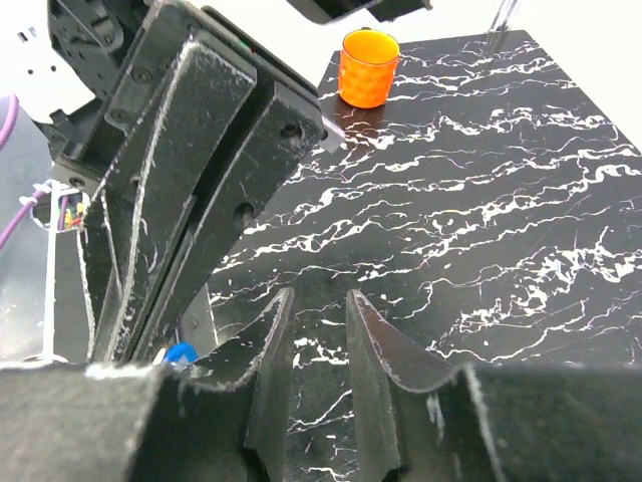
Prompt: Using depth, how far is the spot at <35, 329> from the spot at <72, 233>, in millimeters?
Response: 120

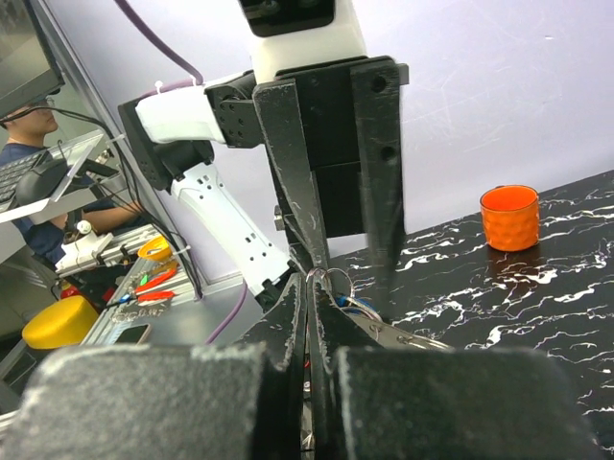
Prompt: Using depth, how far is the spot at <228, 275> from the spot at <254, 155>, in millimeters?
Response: 288

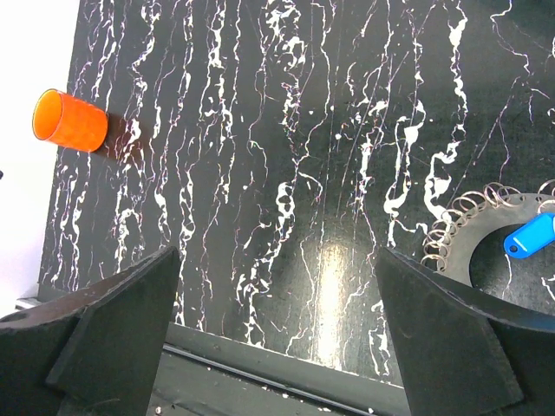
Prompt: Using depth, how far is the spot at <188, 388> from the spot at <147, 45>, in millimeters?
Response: 547

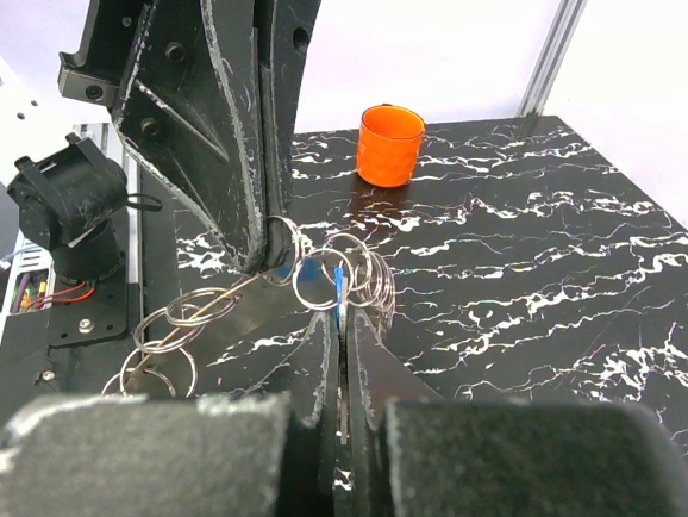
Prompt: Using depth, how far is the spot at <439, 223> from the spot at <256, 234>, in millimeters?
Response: 503

